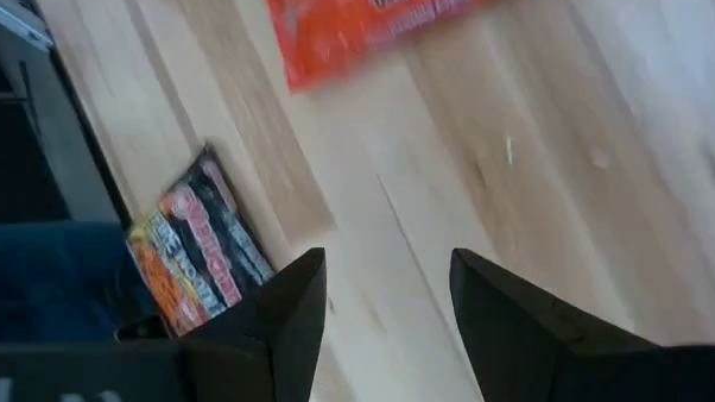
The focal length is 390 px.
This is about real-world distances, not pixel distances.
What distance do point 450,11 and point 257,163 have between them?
6.44 inches

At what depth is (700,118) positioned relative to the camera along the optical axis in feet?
0.493

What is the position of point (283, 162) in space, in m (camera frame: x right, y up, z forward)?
(-0.052, 0.027, 0.265)

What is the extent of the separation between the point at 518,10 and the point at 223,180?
0.220m

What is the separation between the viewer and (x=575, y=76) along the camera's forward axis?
0.553 ft

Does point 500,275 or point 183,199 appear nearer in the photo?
point 500,275

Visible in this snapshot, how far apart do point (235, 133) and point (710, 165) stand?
26.8 cm

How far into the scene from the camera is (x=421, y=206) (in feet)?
0.721

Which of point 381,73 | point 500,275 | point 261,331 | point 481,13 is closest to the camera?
point 261,331

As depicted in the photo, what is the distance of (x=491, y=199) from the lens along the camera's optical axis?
0.652 feet

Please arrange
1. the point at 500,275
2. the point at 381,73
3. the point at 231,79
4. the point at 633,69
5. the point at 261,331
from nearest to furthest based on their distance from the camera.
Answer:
the point at 261,331 → the point at 500,275 → the point at 633,69 → the point at 381,73 → the point at 231,79

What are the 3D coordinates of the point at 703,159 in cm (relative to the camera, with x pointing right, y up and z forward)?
(13.8, 1.6, 15.2)

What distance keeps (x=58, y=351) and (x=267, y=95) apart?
9.60 inches

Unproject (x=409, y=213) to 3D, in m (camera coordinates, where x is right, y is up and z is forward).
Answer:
(0.030, -0.007, 0.225)

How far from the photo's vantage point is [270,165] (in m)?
0.273

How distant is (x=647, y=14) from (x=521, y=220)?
9.9 cm

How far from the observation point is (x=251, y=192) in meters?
0.288

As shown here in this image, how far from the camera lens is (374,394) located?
269 millimetres

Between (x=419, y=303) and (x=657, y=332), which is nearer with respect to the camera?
(x=657, y=332)

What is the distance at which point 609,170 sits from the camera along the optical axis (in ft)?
0.556

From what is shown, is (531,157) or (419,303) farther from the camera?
(419,303)

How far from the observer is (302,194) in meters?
0.263
